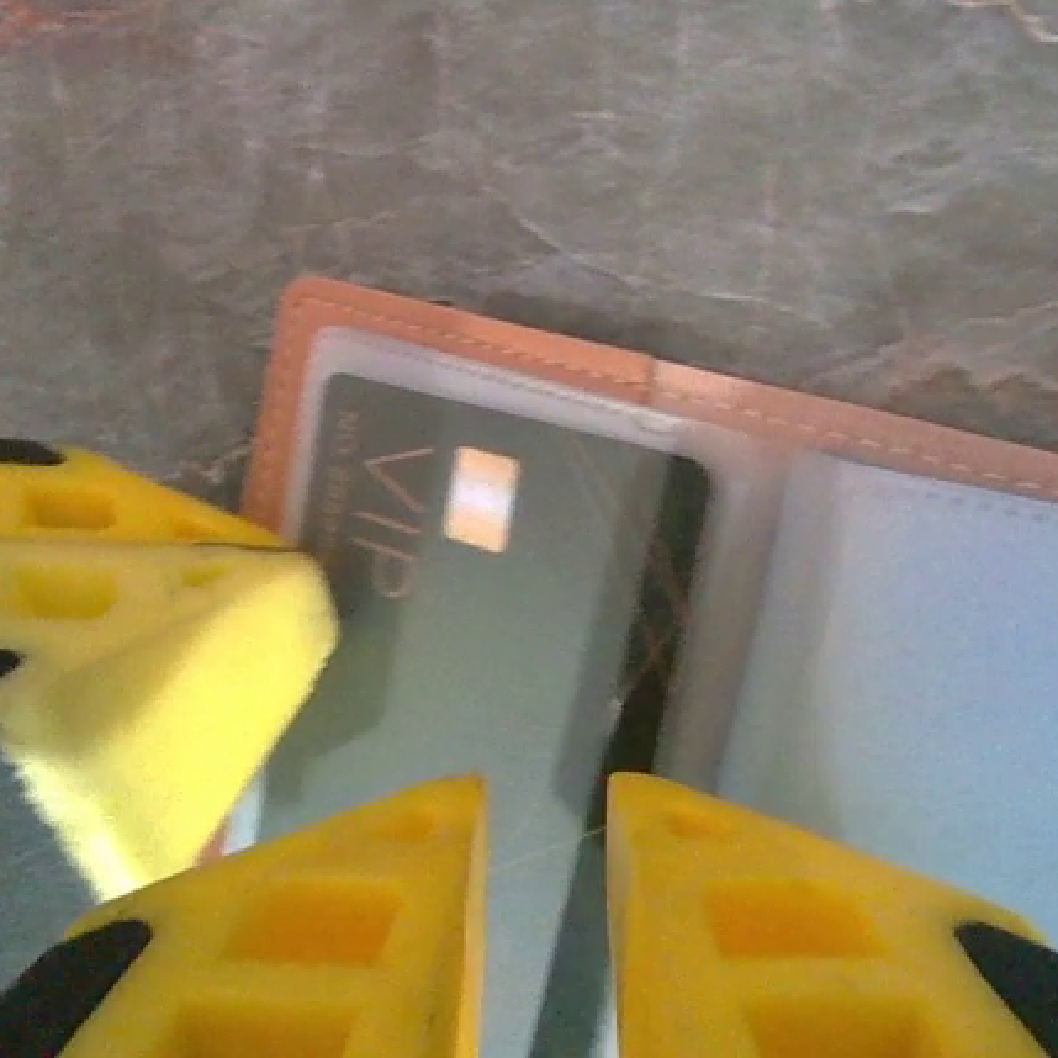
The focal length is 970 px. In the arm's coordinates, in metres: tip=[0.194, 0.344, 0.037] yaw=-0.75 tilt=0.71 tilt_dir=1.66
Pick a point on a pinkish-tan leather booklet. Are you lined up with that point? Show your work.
Pinkish-tan leather booklet: pixel (489, 344)
Where the gripper would land if it went straight down: (632, 772)
Gap right in the picture ≈ -0.022 m
Gap up in the picture ≈ 0.050 m
Picture right, in the arm's axes = (cos(yaw), sin(yaw)) = (cos(-0.75), sin(-0.75)) = (0.732, -0.682)
Picture up, in the arm's axes = (-sin(yaw), cos(yaw)) = (0.682, 0.732)
Move = gap right × picture right + gap up × picture up = -0.022 × (0.732, -0.682) + 0.050 × (0.682, 0.732) = (0.018, 0.052) m
Target = tip + move = (0.194, 0.344) + (0.018, 0.052) = (0.212, 0.396) m
Distance to move = √(0.018² + 0.052²) = 0.055 m
Lined up (within 0.02 m)? 0.055 ≥ 0.02, so no
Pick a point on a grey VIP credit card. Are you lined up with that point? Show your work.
Grey VIP credit card: pixel (489, 667)
Where the gripper would land if it went straight down: (632, 772)
Gap right in the picture ≈ -0.019 m
Gap up in the picture ≈ 0.010 m
Picture right, in the arm's axes = (cos(yaw), sin(yaw)) = (cos(-0.75), sin(-0.75)) = (0.732, -0.682)
Picture up, in the arm's axes = (-sin(yaw), cos(yaw)) = (0.682, 0.732)
Move = gap right × picture right + gap up × picture up = -0.019 × (0.732, -0.682) + 0.010 × (0.682, 0.732) = (-0.007, 0.020) m
Target = tip + move = (0.194, 0.344) + (-0.007, 0.020) = (0.187, 0.364) m
Distance to move = √((-0.007)² + 0.020²) = 0.021 m
Lined up (within 0.02 m)? 0.021 ≥ 0.02, so no
